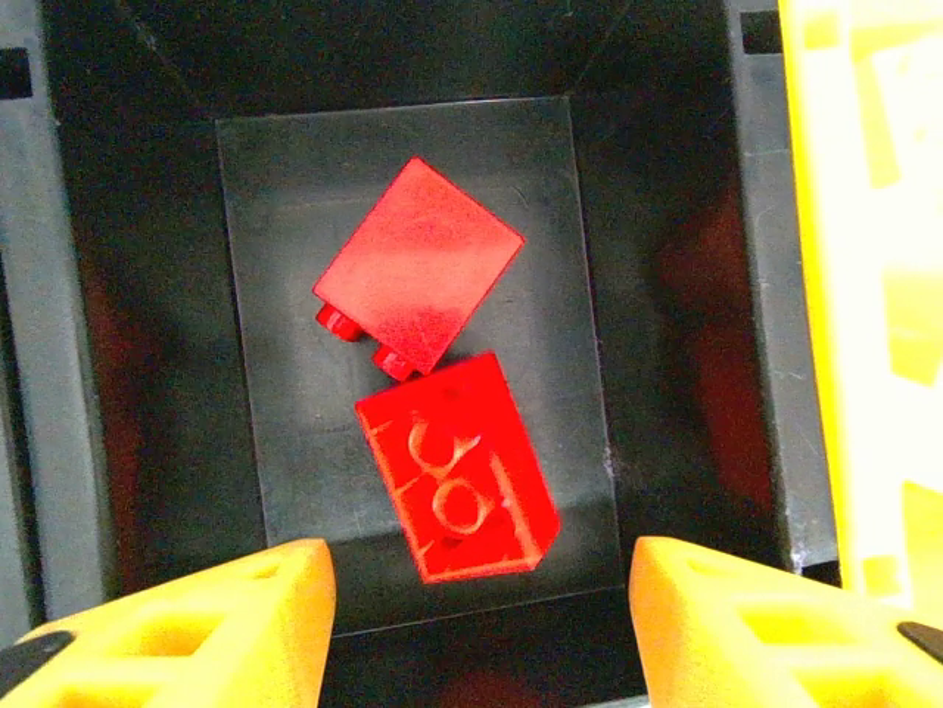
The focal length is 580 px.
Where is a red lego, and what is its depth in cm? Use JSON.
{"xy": [447, 435], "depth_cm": 12.7}
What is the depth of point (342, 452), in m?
0.158
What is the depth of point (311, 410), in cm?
15.7
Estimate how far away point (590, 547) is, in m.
0.165
